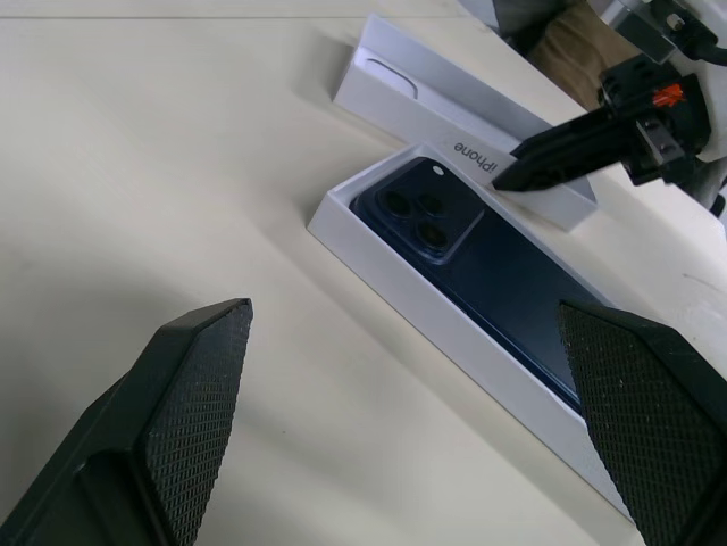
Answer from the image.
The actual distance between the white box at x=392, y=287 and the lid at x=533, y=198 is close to sixteen centimetres.
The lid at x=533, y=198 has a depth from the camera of twenty-eight centimetres.
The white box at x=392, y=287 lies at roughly seventeen centimetres from the camera.
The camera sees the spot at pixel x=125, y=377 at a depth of six centimetres.
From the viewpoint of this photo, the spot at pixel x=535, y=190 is twenty-eight centimetres away.
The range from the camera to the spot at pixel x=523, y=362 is sixteen centimetres.
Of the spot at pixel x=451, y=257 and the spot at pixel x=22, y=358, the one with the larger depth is the spot at pixel x=451, y=257.
